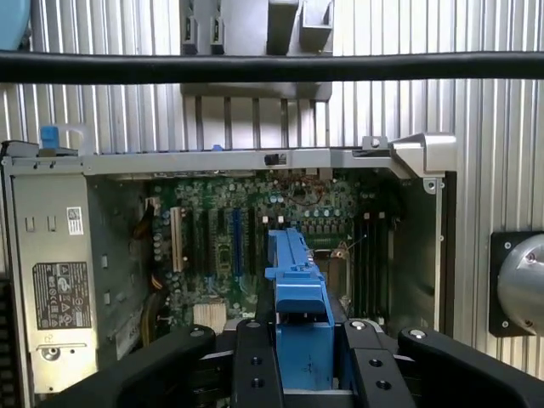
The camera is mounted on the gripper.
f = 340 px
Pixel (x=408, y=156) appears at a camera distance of 311 millimeters.
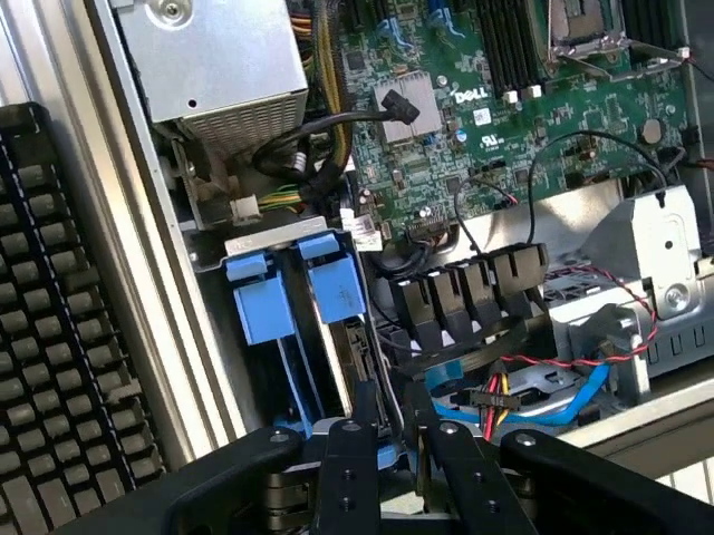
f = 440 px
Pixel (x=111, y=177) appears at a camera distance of 319 millimeters.
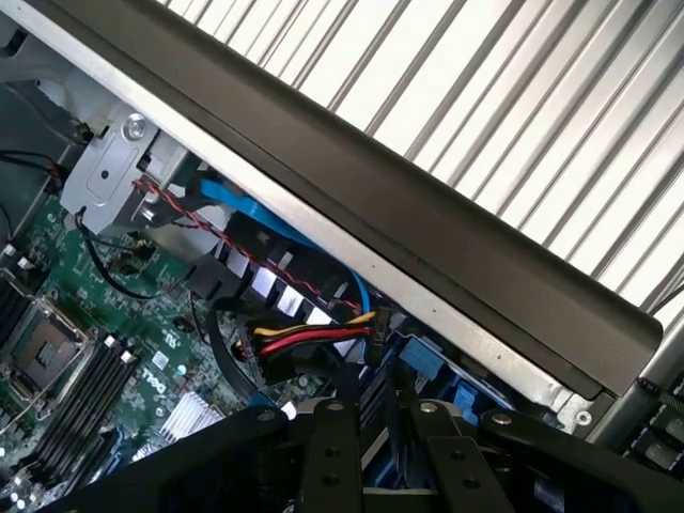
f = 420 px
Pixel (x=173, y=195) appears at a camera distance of 219 millimeters.
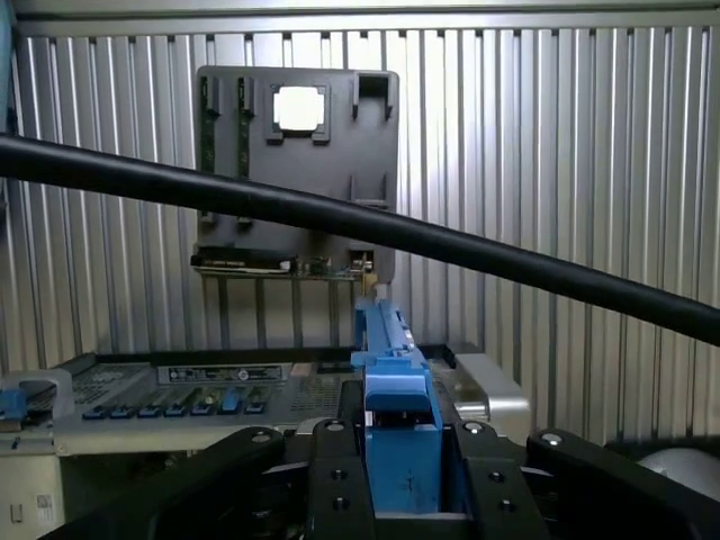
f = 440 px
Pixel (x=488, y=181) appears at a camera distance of 470 millimeters.
